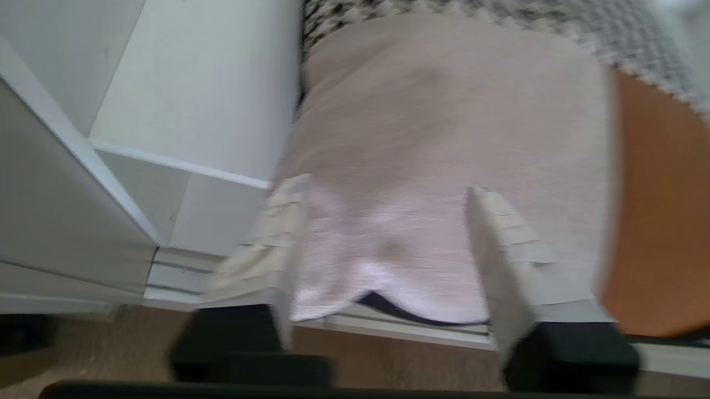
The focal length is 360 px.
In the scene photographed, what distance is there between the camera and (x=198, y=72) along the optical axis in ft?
0.818

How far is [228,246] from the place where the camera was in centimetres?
68.8

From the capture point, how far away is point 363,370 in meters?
0.812

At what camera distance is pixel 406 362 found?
85.4 centimetres

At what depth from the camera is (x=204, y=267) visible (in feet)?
2.190

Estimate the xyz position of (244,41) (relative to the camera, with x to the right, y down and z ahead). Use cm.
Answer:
(-8.4, -12.1, 26.9)

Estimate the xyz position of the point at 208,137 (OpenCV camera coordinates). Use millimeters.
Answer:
(-100, -45, 244)

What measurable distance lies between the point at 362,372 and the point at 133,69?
0.758 meters

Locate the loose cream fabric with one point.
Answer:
(444, 111)

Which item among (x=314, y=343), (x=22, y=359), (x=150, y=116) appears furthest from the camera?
(x=314, y=343)

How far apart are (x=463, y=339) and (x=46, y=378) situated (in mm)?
811

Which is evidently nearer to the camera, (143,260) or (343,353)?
(143,260)

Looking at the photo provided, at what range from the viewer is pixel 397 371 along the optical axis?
0.840 meters

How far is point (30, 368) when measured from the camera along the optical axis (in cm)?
56.5

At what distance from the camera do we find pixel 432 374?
2.851ft

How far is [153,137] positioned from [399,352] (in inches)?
30.43

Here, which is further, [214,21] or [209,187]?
[209,187]

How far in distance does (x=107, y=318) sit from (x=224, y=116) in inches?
24.03
